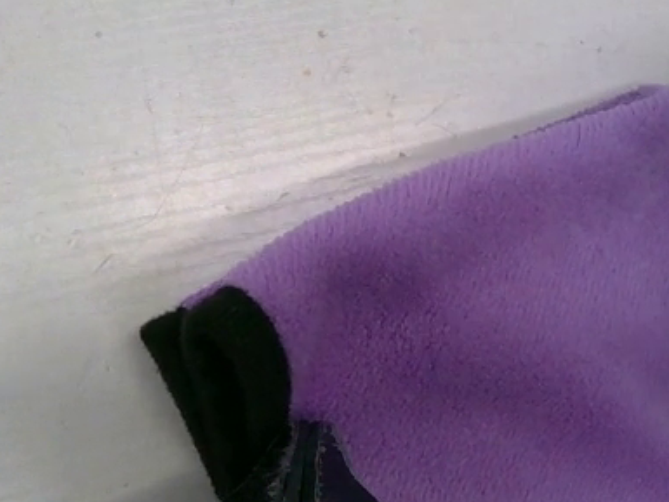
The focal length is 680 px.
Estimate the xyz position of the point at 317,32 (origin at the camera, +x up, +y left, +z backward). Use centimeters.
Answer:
(5.1, 0.4, -16.6)

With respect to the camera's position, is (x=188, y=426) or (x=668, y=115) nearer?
(x=188, y=426)

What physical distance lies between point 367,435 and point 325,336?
0.025 meters

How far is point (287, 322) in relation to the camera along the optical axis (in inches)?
5.67

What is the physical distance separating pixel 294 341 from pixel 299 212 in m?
0.032

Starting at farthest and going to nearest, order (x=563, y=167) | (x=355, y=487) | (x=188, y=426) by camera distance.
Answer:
1. (x=563, y=167)
2. (x=188, y=426)
3. (x=355, y=487)

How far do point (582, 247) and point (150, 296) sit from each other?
4.19 inches

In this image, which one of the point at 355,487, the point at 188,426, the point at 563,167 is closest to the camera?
the point at 355,487

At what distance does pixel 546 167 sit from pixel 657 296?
48 millimetres

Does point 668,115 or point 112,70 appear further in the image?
point 668,115

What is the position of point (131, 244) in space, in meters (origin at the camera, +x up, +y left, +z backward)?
(0.001, 0.044, -0.148)

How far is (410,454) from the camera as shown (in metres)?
0.154

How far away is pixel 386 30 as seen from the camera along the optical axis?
171mm

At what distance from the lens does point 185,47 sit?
15.6 cm

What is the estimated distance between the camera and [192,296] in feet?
0.491

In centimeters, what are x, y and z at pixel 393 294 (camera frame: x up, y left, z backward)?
(-1.0, -1.3, -15.4)

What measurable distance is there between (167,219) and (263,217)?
2.1 cm

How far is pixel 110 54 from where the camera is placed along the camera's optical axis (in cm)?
15.1

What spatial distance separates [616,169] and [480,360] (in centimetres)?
6.3

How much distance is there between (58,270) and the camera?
14.3cm

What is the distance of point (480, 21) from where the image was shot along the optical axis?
0.180m

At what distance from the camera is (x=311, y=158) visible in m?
0.163

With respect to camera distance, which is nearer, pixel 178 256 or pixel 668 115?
pixel 178 256
